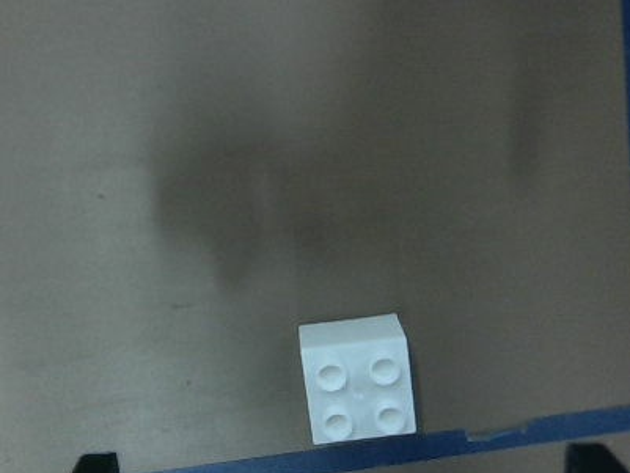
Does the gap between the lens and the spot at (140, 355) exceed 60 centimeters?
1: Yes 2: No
2
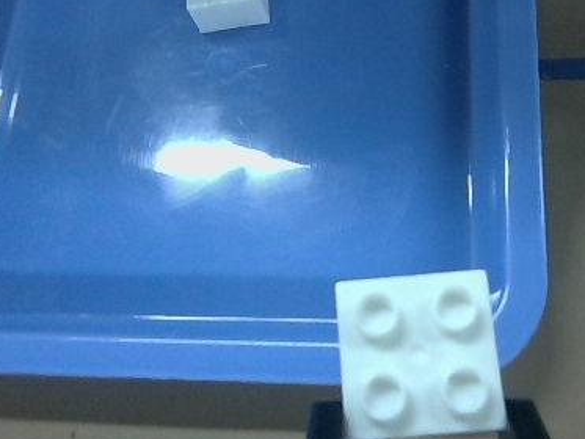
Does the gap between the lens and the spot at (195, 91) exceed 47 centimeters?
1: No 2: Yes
1
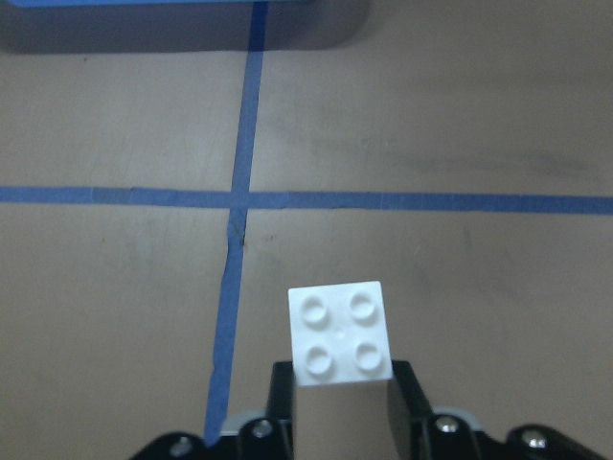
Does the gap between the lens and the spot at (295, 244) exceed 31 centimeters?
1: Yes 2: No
2
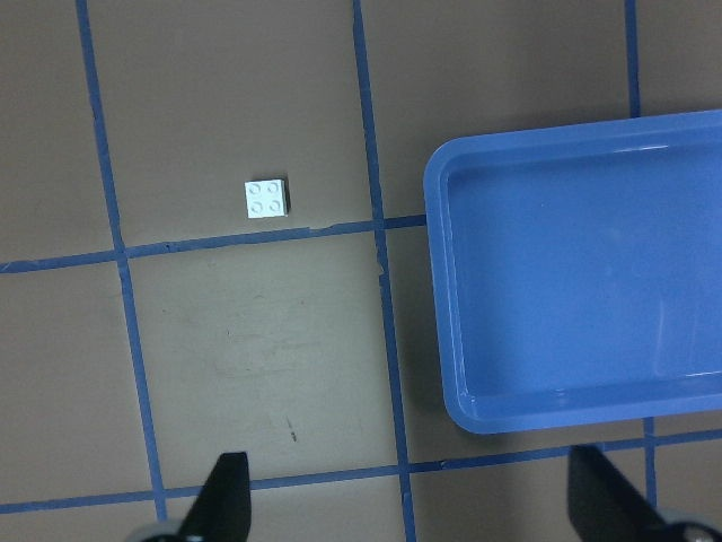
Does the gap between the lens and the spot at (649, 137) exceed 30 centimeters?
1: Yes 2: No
1
